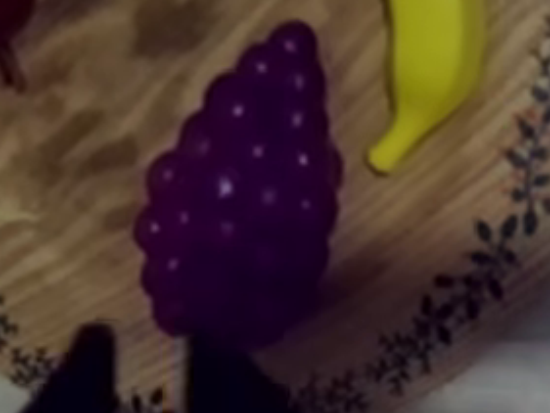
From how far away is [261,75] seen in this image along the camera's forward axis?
0.864 ft

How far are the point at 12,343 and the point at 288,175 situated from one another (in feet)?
0.51

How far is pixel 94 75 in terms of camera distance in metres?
0.31

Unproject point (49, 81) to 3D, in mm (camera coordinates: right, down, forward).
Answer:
(-96, -54, 314)

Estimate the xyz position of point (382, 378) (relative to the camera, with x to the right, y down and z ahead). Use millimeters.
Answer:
(43, 67, 289)

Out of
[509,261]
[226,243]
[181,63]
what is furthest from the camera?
[181,63]

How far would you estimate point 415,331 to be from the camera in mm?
286

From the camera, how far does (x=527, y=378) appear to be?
0.29 metres

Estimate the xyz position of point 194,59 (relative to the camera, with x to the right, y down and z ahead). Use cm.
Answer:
(-3.2, -5.9, 30.2)

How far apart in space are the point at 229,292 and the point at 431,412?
0.344ft

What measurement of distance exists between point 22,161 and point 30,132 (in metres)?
0.01

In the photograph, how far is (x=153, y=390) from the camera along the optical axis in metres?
0.31

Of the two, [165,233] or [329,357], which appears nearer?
[165,233]

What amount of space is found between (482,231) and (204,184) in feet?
0.35

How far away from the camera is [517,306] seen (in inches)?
10.83

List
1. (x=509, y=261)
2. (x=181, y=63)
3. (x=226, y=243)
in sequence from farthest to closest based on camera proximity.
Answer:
(x=181, y=63) → (x=509, y=261) → (x=226, y=243)

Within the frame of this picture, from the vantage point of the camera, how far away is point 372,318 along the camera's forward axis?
0.29m

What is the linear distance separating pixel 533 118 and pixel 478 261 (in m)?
0.06

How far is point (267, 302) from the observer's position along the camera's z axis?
0.26 meters

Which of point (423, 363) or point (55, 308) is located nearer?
point (423, 363)

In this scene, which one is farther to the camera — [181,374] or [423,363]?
[181,374]

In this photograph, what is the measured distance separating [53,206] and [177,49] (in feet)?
0.28

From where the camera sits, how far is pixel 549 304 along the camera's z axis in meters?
0.28
